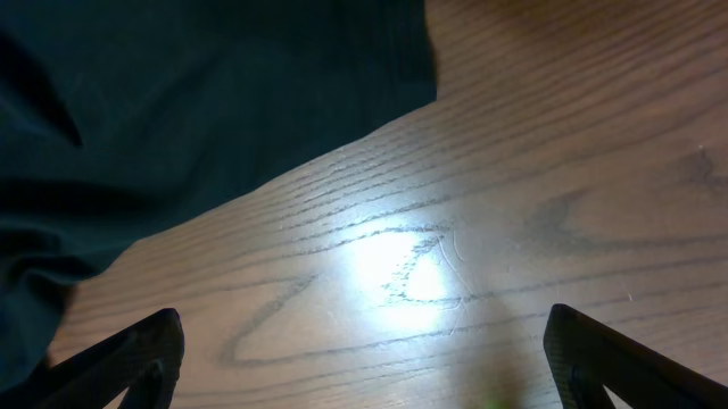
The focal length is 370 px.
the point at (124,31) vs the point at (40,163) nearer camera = the point at (124,31)
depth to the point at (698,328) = 8.5 inches
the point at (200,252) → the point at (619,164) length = 9.8 inches
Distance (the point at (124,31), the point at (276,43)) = 3.2 inches
